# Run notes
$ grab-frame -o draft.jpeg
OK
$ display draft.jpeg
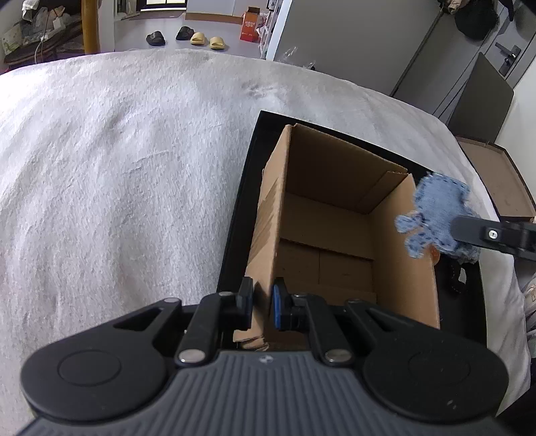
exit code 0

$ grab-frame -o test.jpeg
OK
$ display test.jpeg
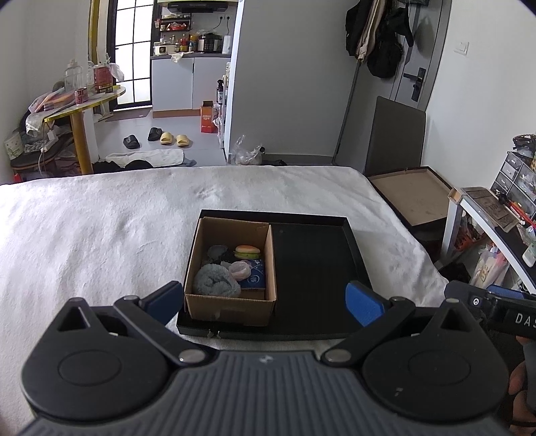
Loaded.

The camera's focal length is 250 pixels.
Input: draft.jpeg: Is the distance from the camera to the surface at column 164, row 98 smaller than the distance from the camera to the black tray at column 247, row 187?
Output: No.
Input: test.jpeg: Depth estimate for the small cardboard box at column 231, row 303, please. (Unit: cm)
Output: 38.3
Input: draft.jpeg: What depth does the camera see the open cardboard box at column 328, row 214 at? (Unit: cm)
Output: 28.2
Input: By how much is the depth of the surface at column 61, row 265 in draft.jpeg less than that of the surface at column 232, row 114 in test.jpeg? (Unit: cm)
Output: 143.3
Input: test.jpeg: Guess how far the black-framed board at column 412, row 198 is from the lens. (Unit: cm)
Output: 89.3
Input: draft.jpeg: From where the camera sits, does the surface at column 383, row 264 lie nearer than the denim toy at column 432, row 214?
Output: No.
